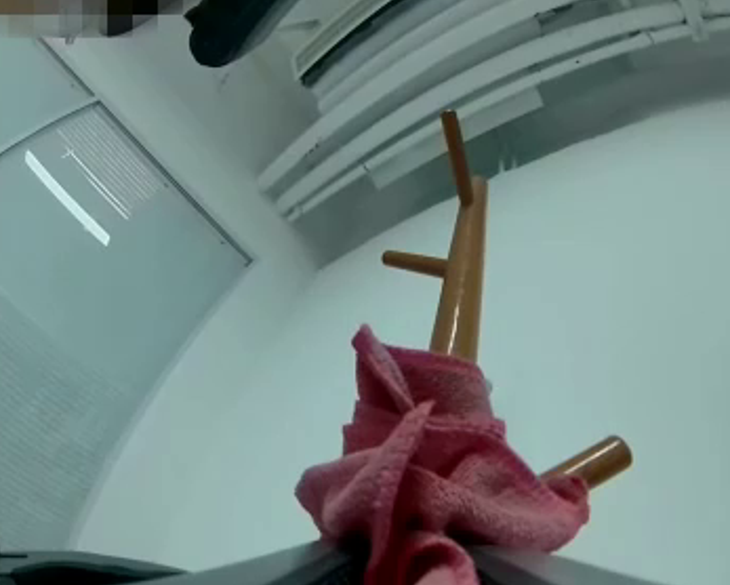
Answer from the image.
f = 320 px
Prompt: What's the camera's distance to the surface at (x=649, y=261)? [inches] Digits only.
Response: 15.9

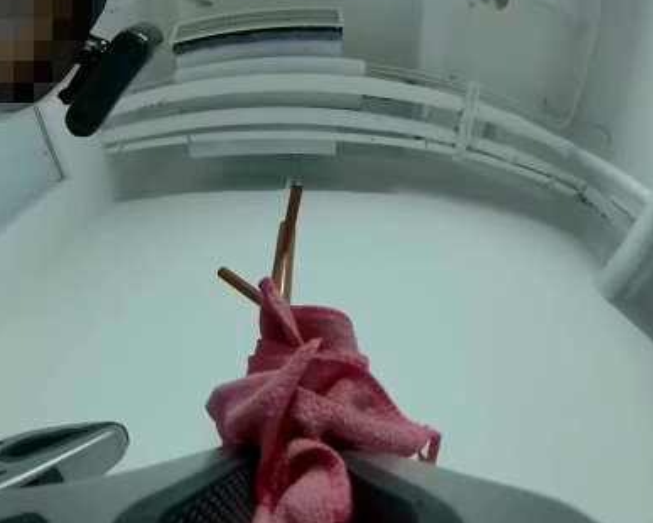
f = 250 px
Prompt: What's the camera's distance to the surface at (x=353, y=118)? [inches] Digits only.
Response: 42.1

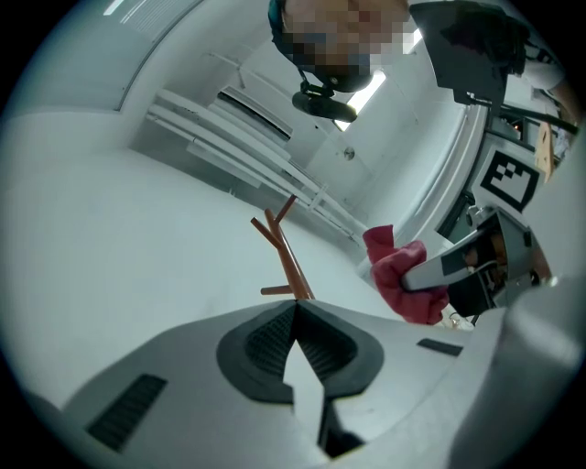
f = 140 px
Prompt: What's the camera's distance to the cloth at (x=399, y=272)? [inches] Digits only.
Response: 5.1

